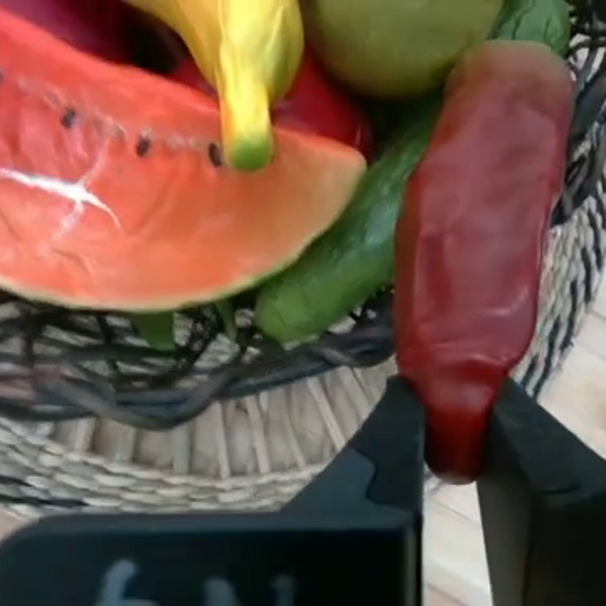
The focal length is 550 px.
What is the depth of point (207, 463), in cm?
22.4
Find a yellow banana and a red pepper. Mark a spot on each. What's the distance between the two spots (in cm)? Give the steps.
Yellow banana: at (243, 34), depth: about 13.1 cm
Red pepper: at (485, 182), depth: about 9.7 cm
Gap in the image plane: about 6.8 cm
Depth gap = 13.1 - 9.7 = 3.4 cm
Straight-line distance = sqrt(gap in the image plane^2 + depth gap^2) = sqrt(6.8^2 + 3.4^2) = 7.6 cm
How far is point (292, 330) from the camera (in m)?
0.173
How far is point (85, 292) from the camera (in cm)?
14.4
